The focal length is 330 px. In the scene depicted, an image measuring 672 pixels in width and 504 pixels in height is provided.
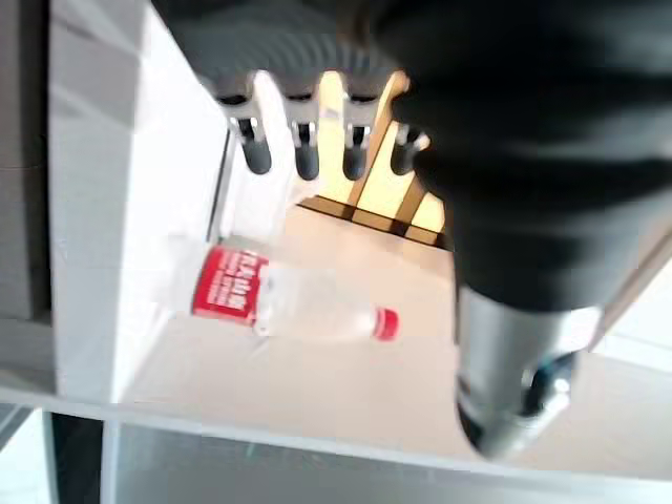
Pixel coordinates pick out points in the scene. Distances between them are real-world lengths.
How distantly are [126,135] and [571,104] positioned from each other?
21.6 centimetres

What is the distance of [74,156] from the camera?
18.9 centimetres

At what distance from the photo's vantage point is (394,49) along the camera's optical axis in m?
0.06

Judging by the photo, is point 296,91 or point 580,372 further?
point 580,372

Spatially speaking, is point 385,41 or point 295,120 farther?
point 295,120

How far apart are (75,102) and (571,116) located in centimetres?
23.0

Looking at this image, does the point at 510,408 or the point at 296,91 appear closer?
the point at 510,408

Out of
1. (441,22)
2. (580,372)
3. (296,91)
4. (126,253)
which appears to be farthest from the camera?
(580,372)

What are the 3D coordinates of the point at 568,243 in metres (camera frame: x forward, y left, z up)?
(0.055, -0.037, 0.005)

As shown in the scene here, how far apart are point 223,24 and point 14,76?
0.576 ft

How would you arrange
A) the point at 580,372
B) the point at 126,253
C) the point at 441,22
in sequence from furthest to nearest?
the point at 580,372 > the point at 126,253 > the point at 441,22

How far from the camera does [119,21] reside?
0.531 ft

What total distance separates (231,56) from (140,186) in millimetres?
165

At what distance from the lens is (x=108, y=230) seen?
20.9 centimetres

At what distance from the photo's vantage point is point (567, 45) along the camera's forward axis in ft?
0.14

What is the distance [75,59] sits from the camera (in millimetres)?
167

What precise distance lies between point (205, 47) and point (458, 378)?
105 mm

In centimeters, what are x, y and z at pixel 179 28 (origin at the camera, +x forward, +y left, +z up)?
(7.2, 3.6, 5.3)

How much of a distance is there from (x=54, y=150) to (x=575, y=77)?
0.806ft

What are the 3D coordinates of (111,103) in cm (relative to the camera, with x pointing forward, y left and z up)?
(17.8, 12.5, 9.1)

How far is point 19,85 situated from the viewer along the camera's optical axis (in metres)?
0.16

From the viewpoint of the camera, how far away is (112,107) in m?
0.18

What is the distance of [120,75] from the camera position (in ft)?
0.57
